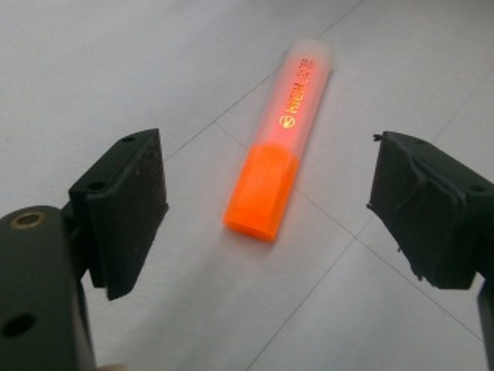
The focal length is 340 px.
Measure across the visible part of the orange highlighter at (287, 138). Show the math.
Real span ≈ 2.4 cm
Edge pixels: (258, 128), (305, 144)
Span in the image = √((305 - 258)² + (144 - 128)²) = 50 px
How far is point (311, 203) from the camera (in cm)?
15.9
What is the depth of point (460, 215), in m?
0.074
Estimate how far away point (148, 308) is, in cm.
13.7
